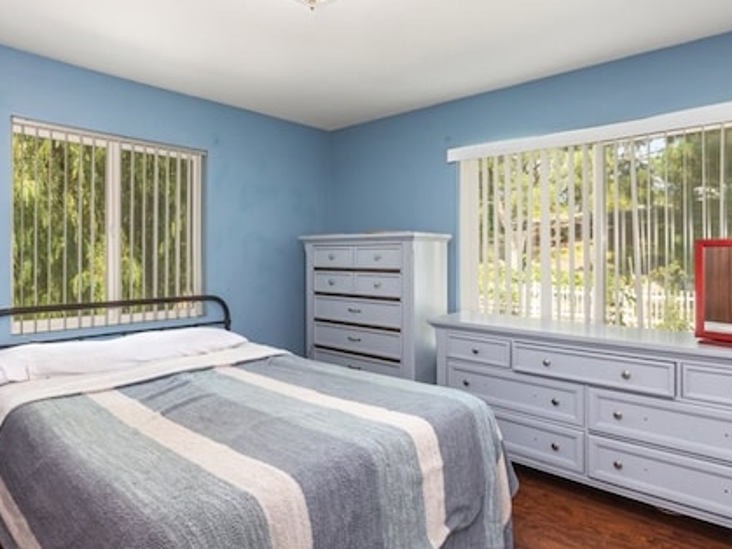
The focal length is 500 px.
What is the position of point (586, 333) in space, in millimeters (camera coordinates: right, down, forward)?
(1198, 316, 2832)

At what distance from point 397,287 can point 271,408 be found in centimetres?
169

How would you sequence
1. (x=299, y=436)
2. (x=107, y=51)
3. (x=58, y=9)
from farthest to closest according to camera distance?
(x=107, y=51) → (x=58, y=9) → (x=299, y=436)

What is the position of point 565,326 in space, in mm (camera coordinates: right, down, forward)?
(1196, 307, 3119)

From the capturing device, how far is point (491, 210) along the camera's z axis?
3.71 meters

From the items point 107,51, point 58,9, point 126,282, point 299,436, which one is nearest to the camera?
point 299,436

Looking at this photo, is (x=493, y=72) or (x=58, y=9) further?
(x=493, y=72)

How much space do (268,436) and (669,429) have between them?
192 cm

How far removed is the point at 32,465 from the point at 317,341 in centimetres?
249

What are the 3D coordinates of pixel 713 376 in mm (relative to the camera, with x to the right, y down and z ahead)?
(1565, 458, 2373)

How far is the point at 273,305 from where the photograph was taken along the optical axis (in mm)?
4198

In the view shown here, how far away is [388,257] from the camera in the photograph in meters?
3.62

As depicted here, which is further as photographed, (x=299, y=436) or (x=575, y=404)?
(x=575, y=404)

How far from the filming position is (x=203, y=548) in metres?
1.25

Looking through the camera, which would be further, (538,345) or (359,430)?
(538,345)

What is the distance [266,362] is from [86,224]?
4.79ft

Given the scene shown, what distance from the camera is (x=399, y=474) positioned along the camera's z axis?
1.76 m

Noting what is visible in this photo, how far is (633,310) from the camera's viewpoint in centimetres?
313

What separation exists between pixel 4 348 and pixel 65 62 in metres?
1.71

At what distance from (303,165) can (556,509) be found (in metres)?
3.21

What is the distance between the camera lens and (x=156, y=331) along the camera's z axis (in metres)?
3.24

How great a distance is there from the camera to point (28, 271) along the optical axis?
2.86m

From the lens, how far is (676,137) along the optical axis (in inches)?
115
